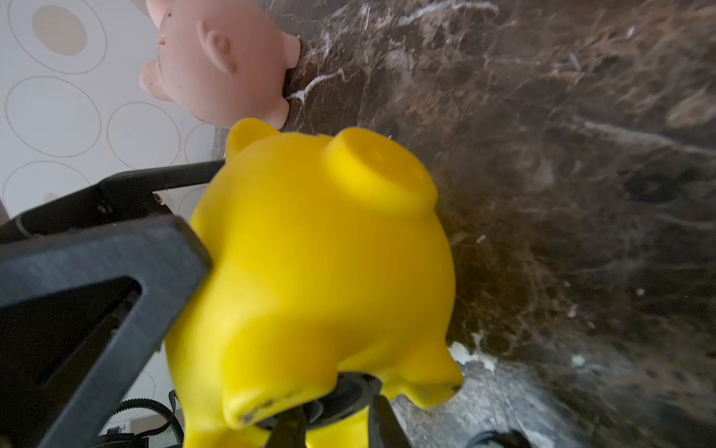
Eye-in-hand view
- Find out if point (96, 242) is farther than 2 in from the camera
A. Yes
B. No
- A
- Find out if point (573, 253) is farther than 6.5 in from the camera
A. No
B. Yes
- A
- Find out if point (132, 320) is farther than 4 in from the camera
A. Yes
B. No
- B
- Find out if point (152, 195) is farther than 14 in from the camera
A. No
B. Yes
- A
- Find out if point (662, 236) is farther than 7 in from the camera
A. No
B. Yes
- A
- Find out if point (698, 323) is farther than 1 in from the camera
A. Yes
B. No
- A
